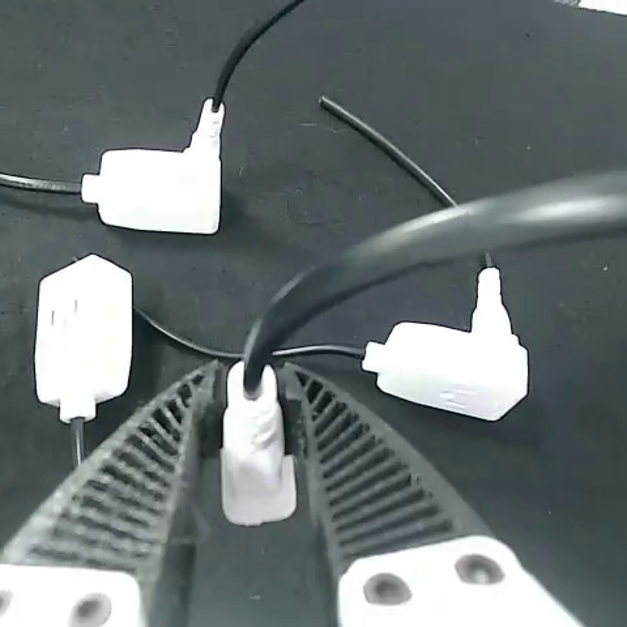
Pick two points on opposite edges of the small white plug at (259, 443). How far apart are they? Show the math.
Actual size ≈ 1.2 cm
Opposite edges: (222, 445), (283, 442)
Size in the image = √((283 − 222)² + (445 − 442)²) = 61 px
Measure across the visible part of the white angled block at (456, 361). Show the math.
Actual size ≈ 4.3 cm
Opposite edges: (433, 324), (494, 421)
Size in the image = √((494 − 433)² + (421 − 324)²) = 115 px
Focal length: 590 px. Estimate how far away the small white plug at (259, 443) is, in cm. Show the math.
Distance from the camera = focal length × actual size / size in the image = 590 × 1.2 / 61 = 11.6 cm
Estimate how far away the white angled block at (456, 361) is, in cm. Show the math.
Distance from the camera = focal length × actual size / size in the image = 590 × 4.3 / 115 = 22.1 cm
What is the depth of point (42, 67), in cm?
29.2
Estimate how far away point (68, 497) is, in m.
0.089
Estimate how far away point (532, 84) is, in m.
0.317
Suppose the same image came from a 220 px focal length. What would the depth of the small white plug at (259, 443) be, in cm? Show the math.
Distance from the camera = focal length × actual size / size in the image = 220 × 1.2 / 61 = 4.3 cm
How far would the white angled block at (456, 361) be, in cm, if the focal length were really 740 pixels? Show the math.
Distance from the camera = focal length × actual size / size in the image = 740 × 4.3 / 115 = 27.7 cm
